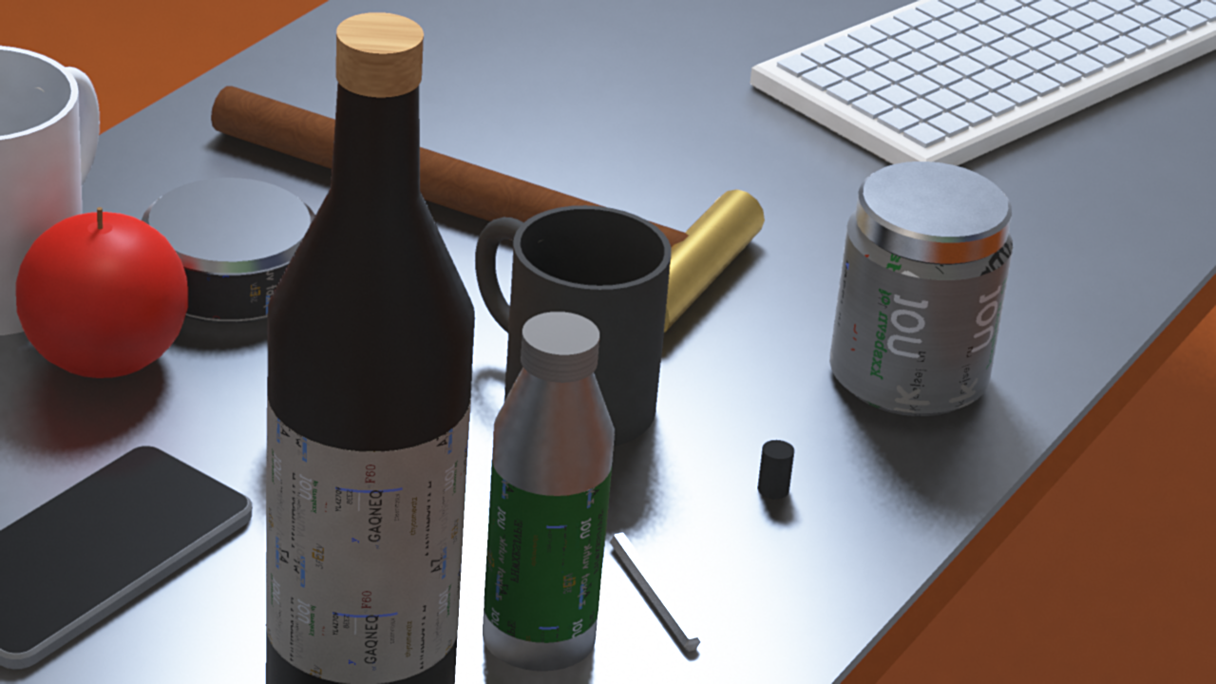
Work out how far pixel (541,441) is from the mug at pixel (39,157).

approx. 0.33 meters

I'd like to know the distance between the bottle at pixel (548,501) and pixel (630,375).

approx. 0.17 meters

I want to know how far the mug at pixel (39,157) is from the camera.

approx. 1.34 meters

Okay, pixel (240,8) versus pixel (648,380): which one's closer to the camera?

pixel (648,380)

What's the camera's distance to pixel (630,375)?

approx. 1.32 meters

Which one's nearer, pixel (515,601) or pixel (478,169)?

pixel (515,601)

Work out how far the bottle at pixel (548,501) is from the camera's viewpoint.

approx. 1.15 meters

